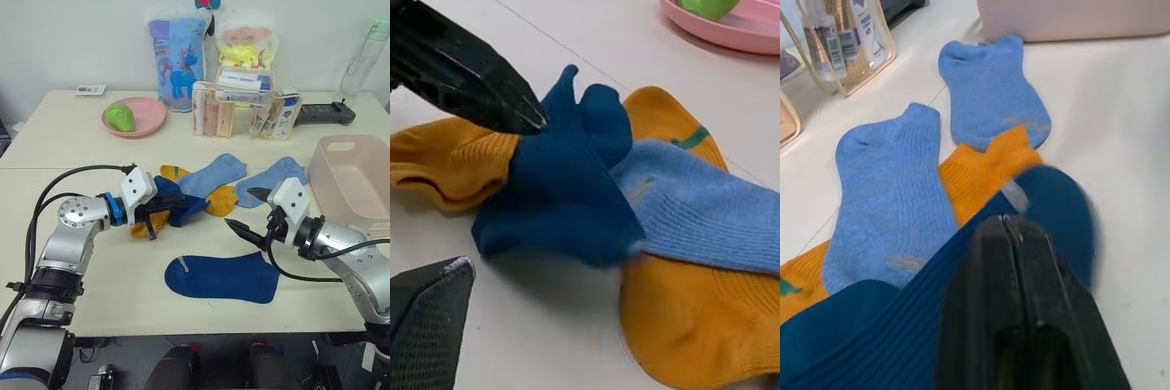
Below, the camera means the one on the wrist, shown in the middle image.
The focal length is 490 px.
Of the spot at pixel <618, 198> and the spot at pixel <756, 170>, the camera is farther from the spot at pixel <756, 170>.
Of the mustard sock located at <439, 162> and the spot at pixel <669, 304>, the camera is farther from the mustard sock located at <439, 162>.
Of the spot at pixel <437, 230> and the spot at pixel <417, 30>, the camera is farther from the spot at pixel <437, 230>.
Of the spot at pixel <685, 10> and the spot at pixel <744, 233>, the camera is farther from the spot at pixel <685, 10>.
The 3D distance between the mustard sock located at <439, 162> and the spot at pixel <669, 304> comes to 0.15 meters.
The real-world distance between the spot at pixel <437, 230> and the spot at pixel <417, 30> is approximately 0.10 meters.
